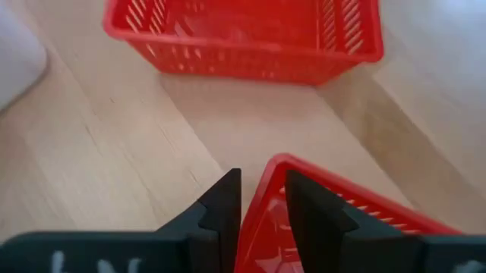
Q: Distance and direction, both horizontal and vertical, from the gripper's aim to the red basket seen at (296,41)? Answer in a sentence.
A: In the wrist camera view, aligning the jaws with the red basket seen at (296,41) takes a move of 3.4 centimetres right and 5.9 centimetres up.
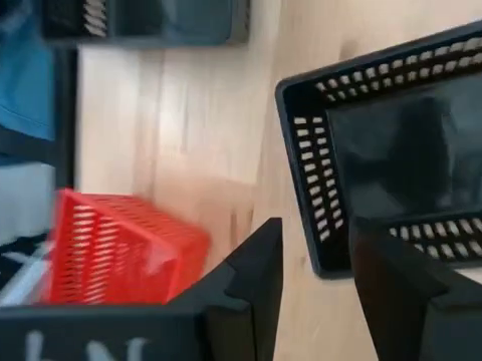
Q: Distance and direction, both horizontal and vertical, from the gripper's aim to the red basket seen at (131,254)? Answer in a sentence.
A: In the wrist camera view, aligning the jaws with the red basket seen at (131,254) takes a move of 14.9 centimetres left and 10.2 centimetres down.
